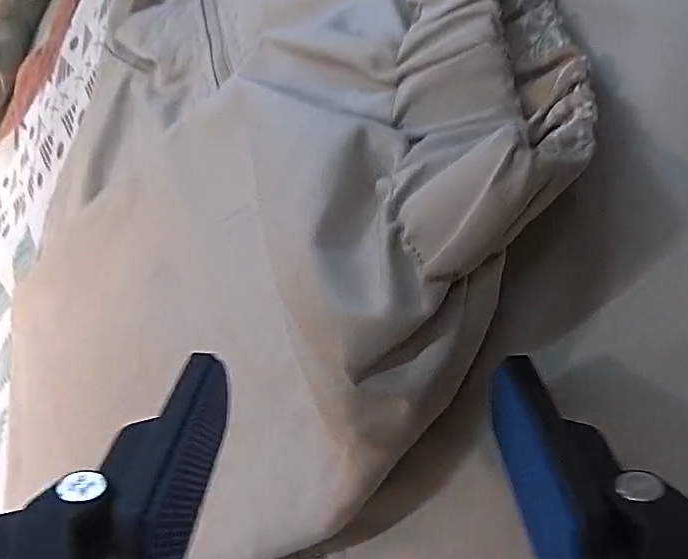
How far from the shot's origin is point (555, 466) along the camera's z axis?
8.4 centimetres

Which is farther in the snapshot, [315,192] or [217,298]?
[217,298]

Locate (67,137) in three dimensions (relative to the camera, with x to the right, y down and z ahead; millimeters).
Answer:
(-226, -111, 469)

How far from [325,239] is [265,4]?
6.17 inches

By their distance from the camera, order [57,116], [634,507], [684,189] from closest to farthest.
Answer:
[634,507] → [684,189] → [57,116]

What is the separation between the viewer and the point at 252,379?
0.624ft

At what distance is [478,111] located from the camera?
13.4 centimetres

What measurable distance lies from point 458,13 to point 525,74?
2.3 cm

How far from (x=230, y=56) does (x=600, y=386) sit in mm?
218

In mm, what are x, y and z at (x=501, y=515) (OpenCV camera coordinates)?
(34, 53, 129)

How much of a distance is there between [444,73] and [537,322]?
6.1 centimetres

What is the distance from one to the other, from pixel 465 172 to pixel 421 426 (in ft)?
0.18

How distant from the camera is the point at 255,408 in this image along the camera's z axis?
0.19 metres

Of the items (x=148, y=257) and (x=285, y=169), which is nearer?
(x=285, y=169)

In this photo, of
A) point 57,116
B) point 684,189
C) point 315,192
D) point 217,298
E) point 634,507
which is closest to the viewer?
point 634,507

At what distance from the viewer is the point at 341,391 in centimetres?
13.8

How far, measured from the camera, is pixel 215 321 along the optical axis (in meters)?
0.21

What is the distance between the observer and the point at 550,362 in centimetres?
12.8

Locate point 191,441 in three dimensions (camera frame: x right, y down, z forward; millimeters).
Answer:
(-25, 26, 98)

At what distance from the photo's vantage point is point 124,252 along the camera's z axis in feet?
0.89

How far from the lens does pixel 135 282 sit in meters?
0.26

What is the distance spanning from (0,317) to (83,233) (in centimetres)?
26.1

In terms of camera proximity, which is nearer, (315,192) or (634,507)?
(634,507)
